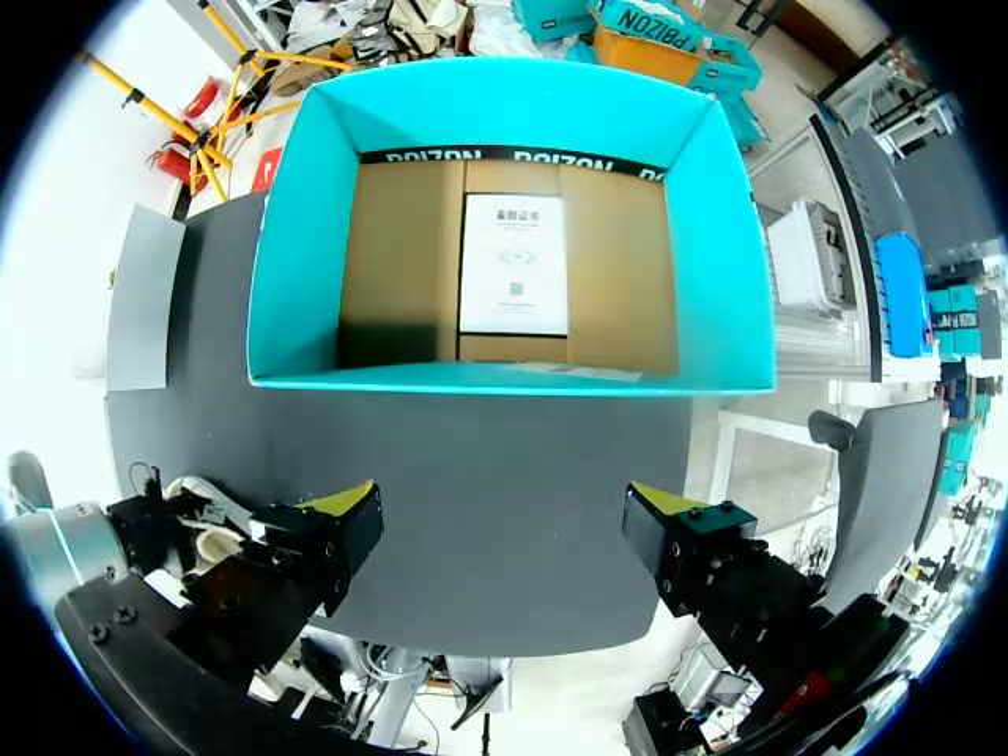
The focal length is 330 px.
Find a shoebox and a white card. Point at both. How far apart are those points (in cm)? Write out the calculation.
Shoebox: at (514, 222), depth ≈ 34.7 cm
White card: at (514, 263), depth ≈ 34.7 cm
Offset in the image plane ≈ 5.0 cm
Depth offset = 34.7 - 34.7 = 0.0 cm
Straight-line distance = √(offset in the image plane² + depth offset²) = √(5.0² + 0.0²) = 5.0 cm
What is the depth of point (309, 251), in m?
0.263
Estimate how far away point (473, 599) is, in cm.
35.6
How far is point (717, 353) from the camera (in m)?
0.270
